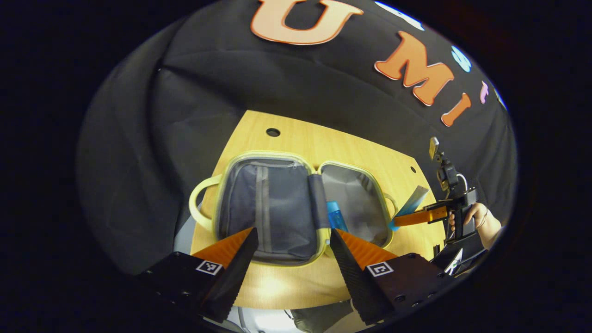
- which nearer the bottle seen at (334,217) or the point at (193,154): the bottle seen at (334,217)
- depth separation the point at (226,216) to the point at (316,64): 10 centimeters
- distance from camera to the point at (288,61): 38 centimeters
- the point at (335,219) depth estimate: 36 centimeters
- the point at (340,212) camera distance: 37 centimeters
